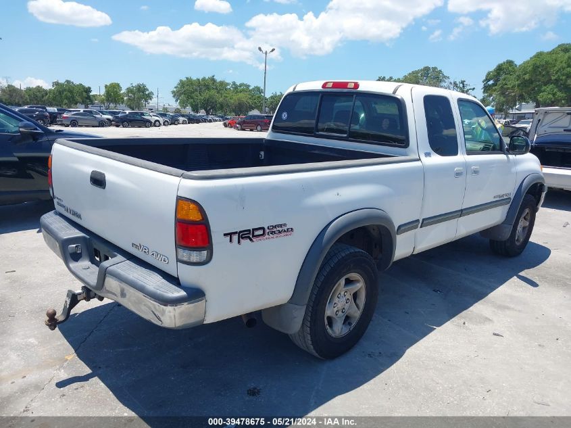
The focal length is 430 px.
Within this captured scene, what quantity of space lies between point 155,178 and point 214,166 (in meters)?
2.19

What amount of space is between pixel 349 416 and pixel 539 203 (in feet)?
14.9

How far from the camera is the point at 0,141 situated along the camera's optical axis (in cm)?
596

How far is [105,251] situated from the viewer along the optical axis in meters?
2.89

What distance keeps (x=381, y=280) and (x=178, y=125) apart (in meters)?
57.0

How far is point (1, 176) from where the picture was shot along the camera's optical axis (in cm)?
596

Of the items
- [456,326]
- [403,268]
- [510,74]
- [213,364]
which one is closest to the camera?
[213,364]

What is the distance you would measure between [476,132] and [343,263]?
2.51 m

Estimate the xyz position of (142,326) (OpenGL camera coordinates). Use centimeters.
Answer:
(-120, -95, -365)

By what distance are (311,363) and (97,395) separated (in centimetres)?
147

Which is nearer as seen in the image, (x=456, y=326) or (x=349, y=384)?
(x=349, y=384)

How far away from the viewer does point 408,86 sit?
3.88 m

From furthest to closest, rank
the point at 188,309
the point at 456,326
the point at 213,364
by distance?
the point at 456,326
the point at 213,364
the point at 188,309

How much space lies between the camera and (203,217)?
7.23 feet

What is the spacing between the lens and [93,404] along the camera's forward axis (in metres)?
2.68

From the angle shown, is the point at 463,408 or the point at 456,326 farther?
the point at 456,326

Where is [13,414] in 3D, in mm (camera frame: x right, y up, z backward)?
(-1614, -1190, -2576)

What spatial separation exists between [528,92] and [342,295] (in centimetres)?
5340

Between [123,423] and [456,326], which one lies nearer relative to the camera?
[123,423]

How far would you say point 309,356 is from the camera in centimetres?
332

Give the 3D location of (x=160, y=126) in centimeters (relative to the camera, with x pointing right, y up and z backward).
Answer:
(-1410, 984, -4903)

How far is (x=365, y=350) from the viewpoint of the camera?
3.43m

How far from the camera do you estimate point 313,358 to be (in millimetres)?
3299
